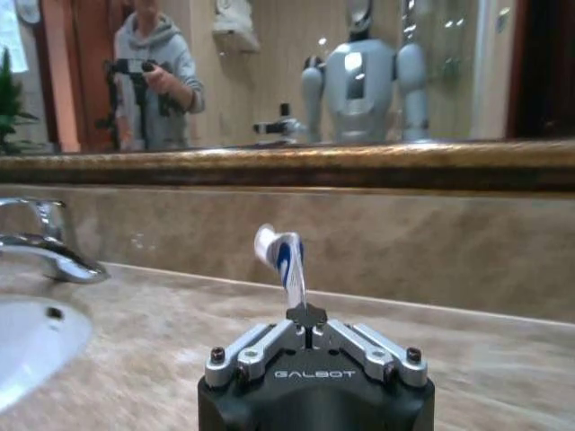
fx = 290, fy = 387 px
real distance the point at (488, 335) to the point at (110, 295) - 57.8 centimeters
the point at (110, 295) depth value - 50.3 centimeters
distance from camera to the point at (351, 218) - 45.2 centimeters
